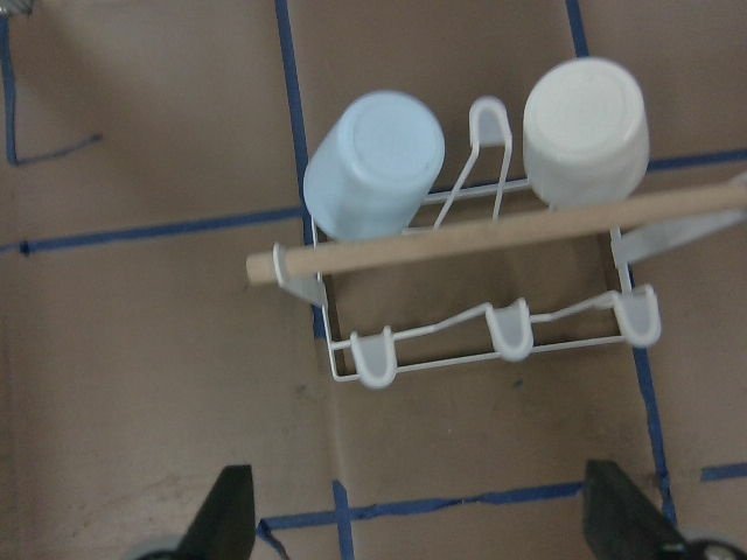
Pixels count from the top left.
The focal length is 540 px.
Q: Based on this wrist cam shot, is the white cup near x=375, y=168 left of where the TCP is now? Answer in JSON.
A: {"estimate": true}
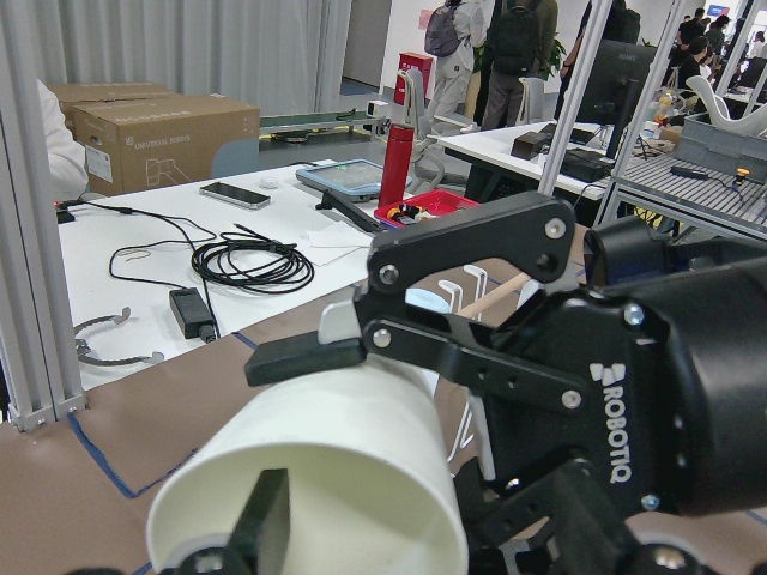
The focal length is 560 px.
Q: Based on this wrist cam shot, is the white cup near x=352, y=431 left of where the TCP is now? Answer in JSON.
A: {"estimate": true}
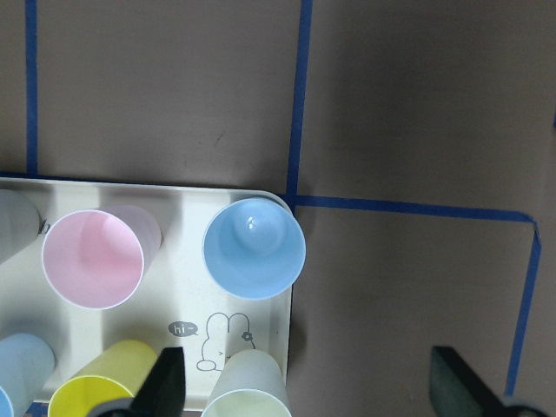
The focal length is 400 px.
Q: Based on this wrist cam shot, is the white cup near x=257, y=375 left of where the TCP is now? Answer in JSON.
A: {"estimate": true}
